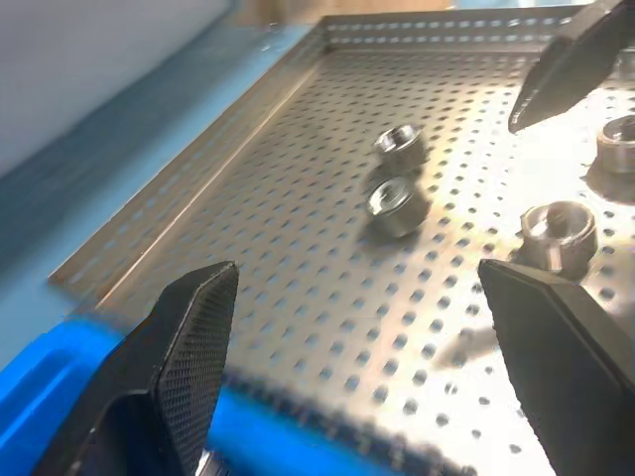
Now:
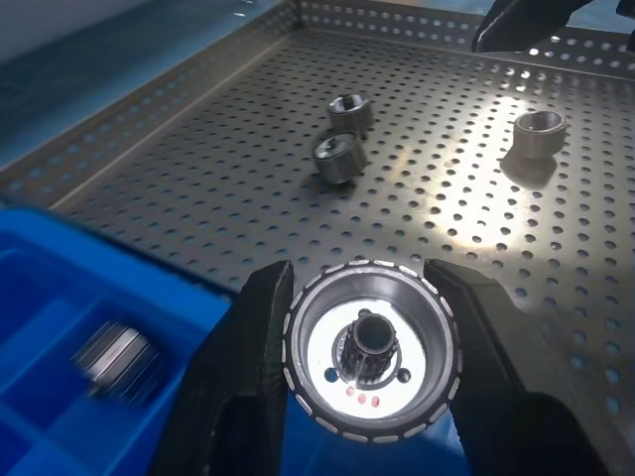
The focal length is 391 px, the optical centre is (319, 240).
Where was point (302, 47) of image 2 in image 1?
[335, 73]
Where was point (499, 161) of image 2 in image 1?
[583, 180]
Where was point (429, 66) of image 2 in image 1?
[478, 74]
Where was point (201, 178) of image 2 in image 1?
[251, 241]
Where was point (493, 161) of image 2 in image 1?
[576, 181]
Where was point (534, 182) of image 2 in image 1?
[630, 203]
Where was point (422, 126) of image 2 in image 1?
[482, 148]
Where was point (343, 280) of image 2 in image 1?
moved
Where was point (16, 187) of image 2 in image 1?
[74, 281]
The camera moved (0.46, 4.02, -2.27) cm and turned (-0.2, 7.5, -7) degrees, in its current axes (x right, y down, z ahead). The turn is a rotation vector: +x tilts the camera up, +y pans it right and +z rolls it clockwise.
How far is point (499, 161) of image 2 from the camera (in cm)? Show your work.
Same point in image 1: (583, 180)
Lens distortion: small
Corrected for the turn = (583, 180) rotated by (0.2, -7.5, 7) degrees = (519, 210)
Shift in y = 210 - 161 = 49 px
Pixels from centre = 210 - 240 = -30 px
Depth = (focal length × move down - pixels from centre × move ahead) / shift = (391 × 4.02 - (-30) × (-2.27)) / 49 = (1571.82 - 68.1) / 49 = 1503.72 / 49 = 30.7 cm
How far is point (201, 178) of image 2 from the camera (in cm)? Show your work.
Same point in image 1: (251, 241)
Lens distortion: small
Corrected for the turn = (251, 241) rotated by (0.2, -7.5, 7) degrees = (197, 228)
Shift in y = 228 - 178 = 50 px
Pixels from centre = 228 - 240 = -12 px
Depth = (focal length × move down - pixels from centre × move ahead) / shift = (391 × 4.02 - (-12) × (-2.27)) / 50 = (1571.82 - 27.24) / 50 = 1544.58 / 50 = 30.9 cm
